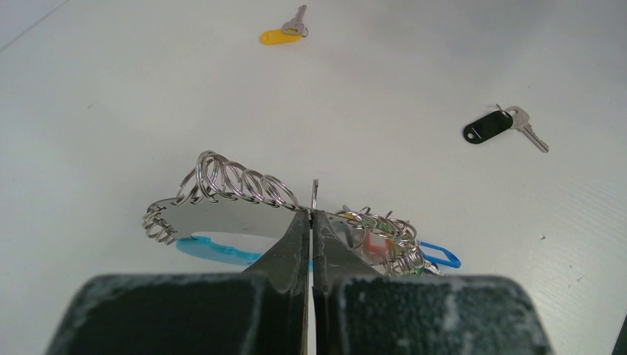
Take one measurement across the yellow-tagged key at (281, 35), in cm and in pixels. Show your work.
True span ~ 4.1 cm
Endpoints: (260, 39), (295, 34)
Span in the image = sqrt((295 - 260)**2 + (39 - 34)**2) = 35 px
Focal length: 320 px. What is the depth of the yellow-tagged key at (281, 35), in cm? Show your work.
Depth = focal length * true span / span in the image = 320 * 4.1 / 35 = 37.5 cm
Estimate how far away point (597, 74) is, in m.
0.31
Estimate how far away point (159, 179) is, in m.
0.31
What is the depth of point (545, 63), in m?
0.32
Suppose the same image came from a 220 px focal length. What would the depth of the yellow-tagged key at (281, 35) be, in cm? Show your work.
Depth = focal length * true span / span in the image = 220 * 4.1 / 35 = 25.8 cm
